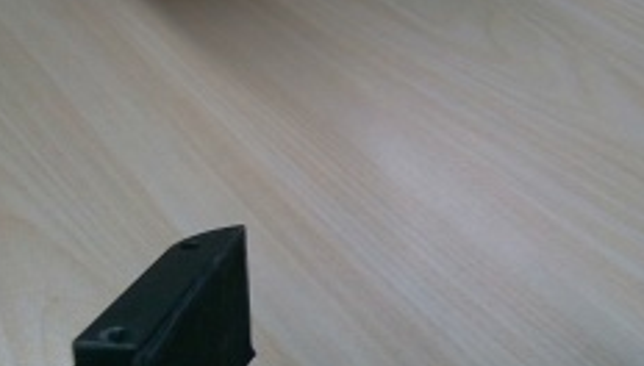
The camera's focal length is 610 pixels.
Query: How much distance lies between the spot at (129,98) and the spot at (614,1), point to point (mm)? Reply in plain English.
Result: The straight-line distance between the spot at (129,98) and the spot at (614,1) is 187 millimeters.
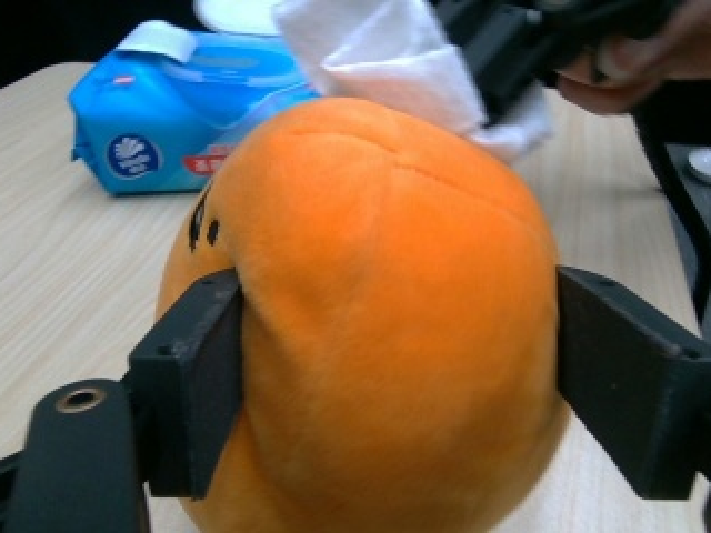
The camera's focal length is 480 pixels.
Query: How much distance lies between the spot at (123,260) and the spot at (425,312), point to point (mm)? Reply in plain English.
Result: The straight-line distance between the spot at (123,260) and the spot at (425,312) is 240 millimeters.
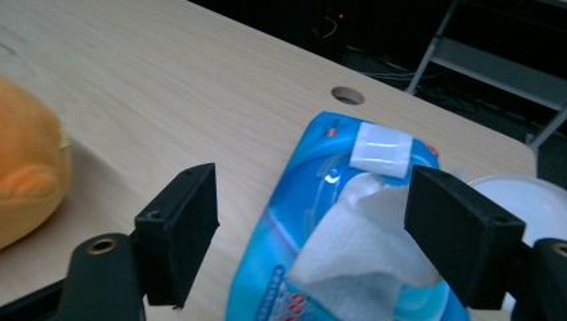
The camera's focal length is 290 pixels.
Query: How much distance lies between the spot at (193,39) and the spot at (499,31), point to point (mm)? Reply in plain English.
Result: The straight-line distance between the spot at (193,39) and the spot at (499,31) is 1829 millimeters.
